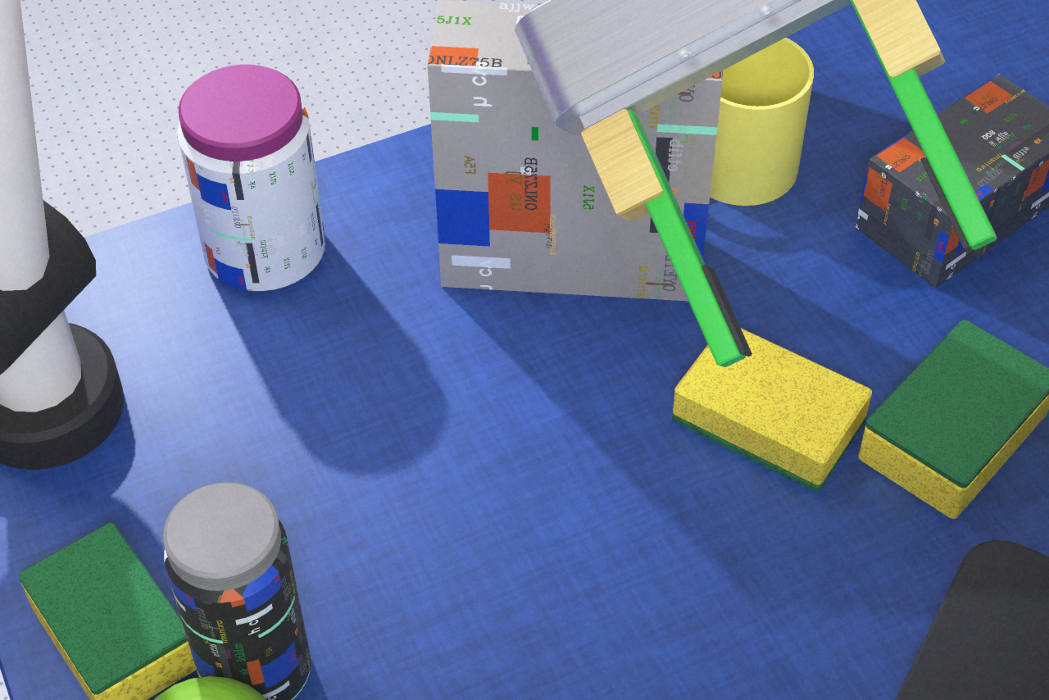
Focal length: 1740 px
1. From where this photo was taken, how far away is the spot at pixel (28, 442) (m)? Digits only.
1.016
2. How far away does the box at pixel (544, 176) sit from the point where this was shot (m)? Digits only.
1.047
3. Give the 3D distance separating the sponge at pixel (774, 410) and the box at pixel (544, 176). Use m. Digits only.
0.196
4. For the spot at pixel (63, 629) and the spot at pixel (868, 23), how much farther from the camera is the first (m)? Digits only.
0.293
5. the depth at the spot at pixel (6, 625) (m)? Digits only.
0.973
6. Determine the distance from the jar at pixel (252, 176) to the spot at pixel (0, 686). Use m. Digits only.
0.878
